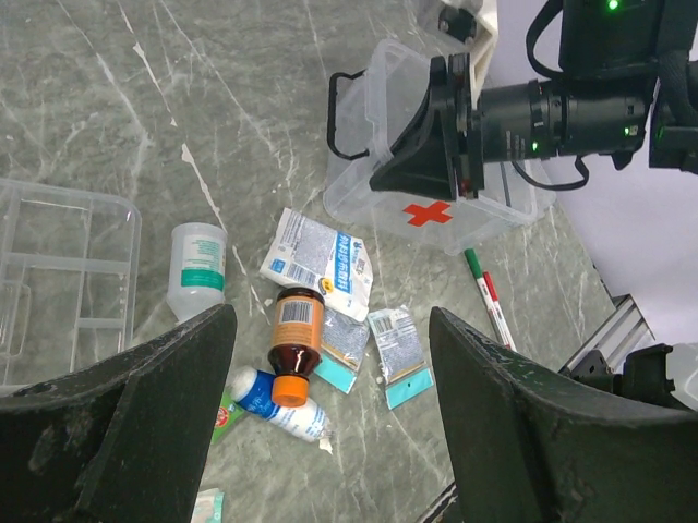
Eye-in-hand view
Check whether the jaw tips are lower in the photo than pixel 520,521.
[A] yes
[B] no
B
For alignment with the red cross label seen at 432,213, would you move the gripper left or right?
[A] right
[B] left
A
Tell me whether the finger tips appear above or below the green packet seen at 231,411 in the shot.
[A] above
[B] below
A
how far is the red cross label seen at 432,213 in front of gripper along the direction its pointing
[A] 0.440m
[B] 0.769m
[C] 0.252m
C
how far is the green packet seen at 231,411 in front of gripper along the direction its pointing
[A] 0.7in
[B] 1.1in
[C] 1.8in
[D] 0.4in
C
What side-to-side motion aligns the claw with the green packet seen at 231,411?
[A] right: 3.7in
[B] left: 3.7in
B
